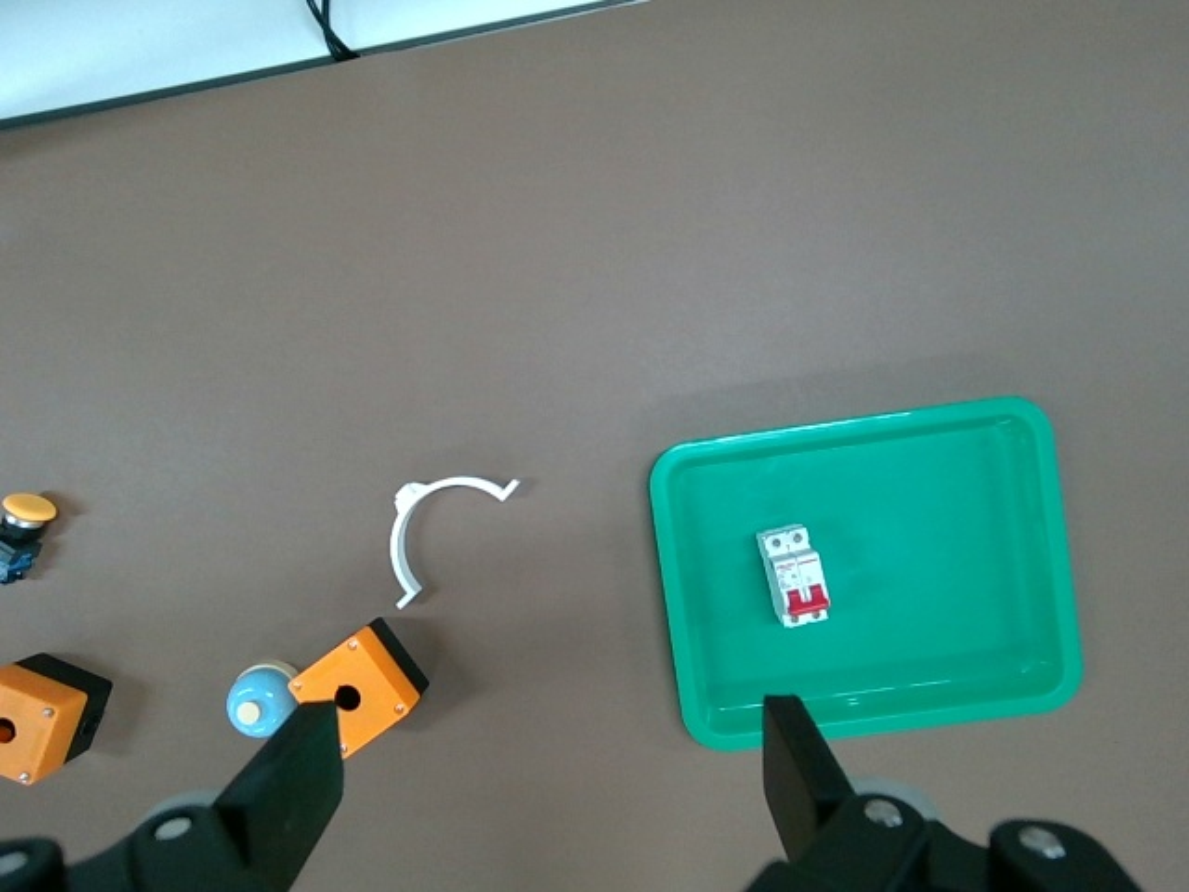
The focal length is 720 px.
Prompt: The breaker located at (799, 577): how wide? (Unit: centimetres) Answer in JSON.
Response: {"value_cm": 4.1}

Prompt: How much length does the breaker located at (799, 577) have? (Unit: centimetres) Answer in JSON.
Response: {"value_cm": 7.5}

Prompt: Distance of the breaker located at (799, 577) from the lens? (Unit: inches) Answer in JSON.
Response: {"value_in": 21.9}

